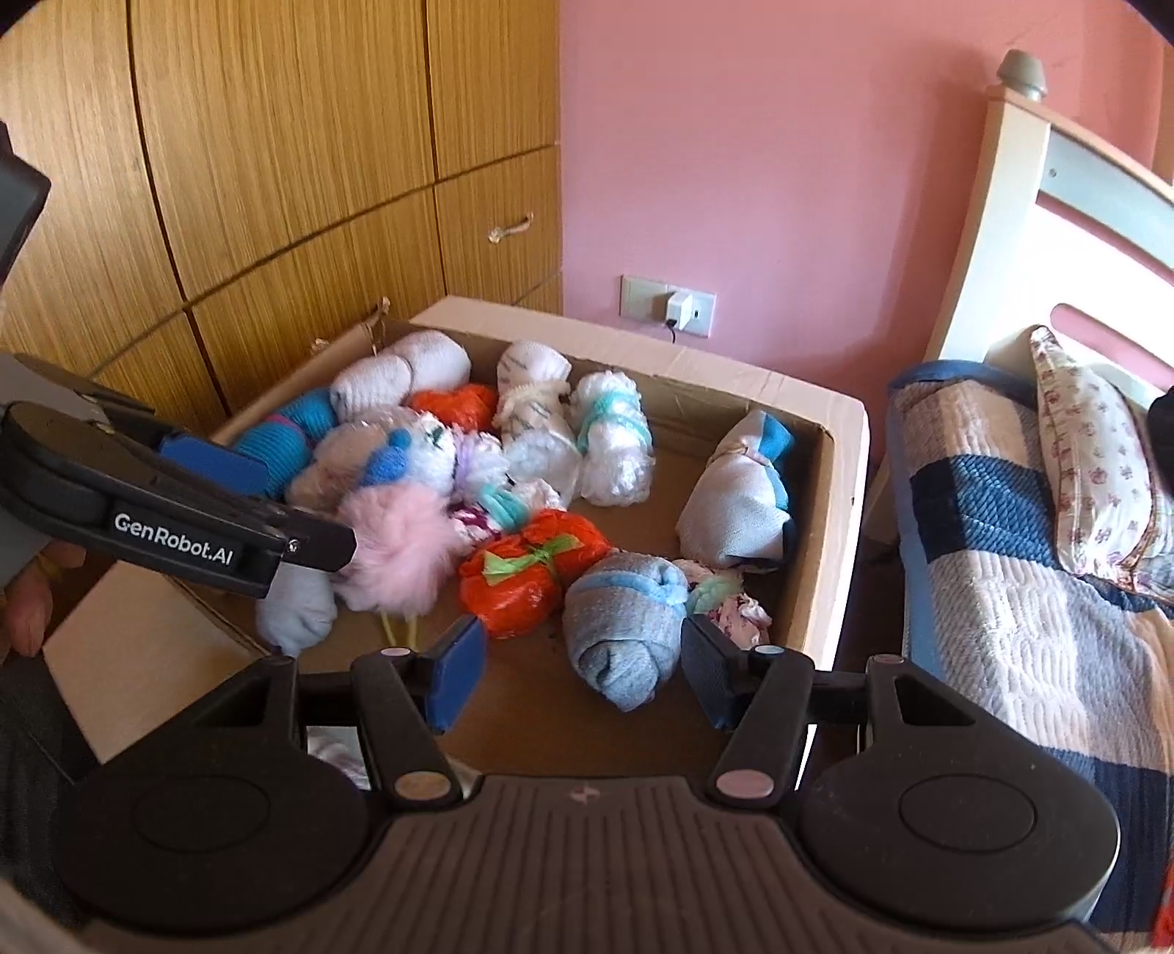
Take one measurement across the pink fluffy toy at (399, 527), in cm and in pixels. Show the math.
Real span ~ 5.8 cm
Edges: (397, 614), (401, 481)
Span in pixels = sqrt((401 - 397)**2 + (614 - 481)**2) = 133 px
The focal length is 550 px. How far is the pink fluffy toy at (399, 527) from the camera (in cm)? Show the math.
Depth = focal length * real span / span in pixels = 550 * 5.8 / 133 = 24.0 cm
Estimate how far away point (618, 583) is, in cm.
19.8
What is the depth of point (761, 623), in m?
0.192
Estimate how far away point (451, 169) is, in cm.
56.0
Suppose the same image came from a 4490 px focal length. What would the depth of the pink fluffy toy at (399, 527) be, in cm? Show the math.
Depth = focal length * real span / span in pixels = 4490 * 5.8 / 133 = 195.8 cm
